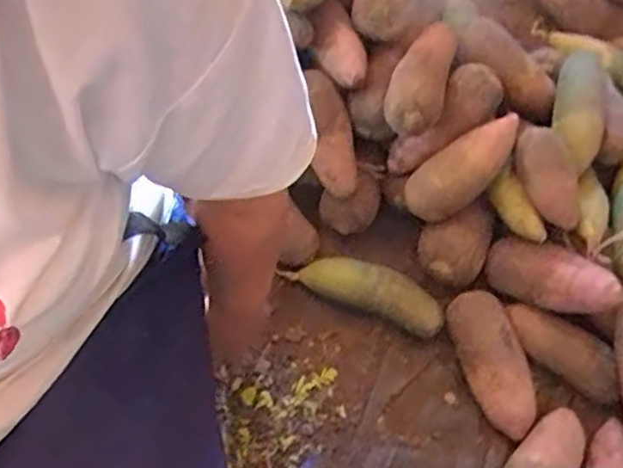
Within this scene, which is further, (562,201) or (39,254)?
(562,201)

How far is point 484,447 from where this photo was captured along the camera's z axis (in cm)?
76.1

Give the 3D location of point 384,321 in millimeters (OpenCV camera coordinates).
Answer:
(89, 107, 821)

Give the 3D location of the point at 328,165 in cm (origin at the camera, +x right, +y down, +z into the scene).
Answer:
(2.0, -7.9, 77.5)

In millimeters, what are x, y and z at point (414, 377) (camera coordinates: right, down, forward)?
(122, 169, 795)

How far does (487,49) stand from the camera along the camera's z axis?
2.613 feet

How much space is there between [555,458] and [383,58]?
48.1cm

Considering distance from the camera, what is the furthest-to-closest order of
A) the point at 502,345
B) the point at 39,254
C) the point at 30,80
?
the point at 502,345 → the point at 39,254 → the point at 30,80

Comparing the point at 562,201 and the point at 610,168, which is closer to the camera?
the point at 562,201

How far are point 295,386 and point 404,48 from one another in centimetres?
41.8

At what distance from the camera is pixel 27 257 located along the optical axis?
0.901ft

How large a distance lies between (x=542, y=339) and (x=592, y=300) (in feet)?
0.259

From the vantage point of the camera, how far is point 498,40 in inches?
31.54

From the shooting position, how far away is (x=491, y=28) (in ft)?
2.661

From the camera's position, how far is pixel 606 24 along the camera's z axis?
0.977 metres

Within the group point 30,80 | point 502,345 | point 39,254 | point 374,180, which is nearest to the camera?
point 30,80

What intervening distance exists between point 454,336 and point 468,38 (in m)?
0.354

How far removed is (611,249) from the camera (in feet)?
2.521

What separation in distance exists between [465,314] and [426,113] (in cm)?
23.5

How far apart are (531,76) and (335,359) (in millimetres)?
412

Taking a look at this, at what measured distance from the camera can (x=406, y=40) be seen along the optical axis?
800mm

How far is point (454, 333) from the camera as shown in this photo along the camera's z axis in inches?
30.96

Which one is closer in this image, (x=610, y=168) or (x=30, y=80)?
(x=30, y=80)
